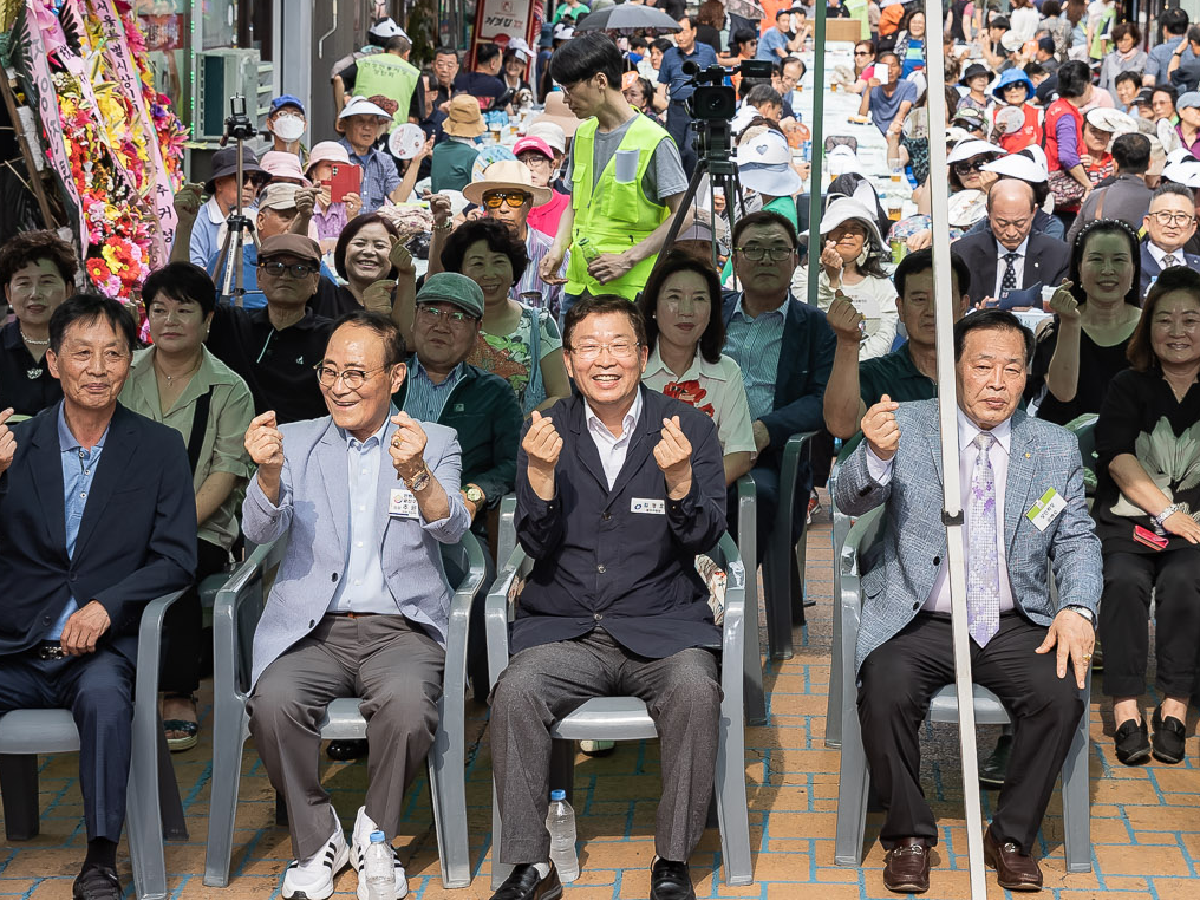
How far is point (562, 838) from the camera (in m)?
5.602
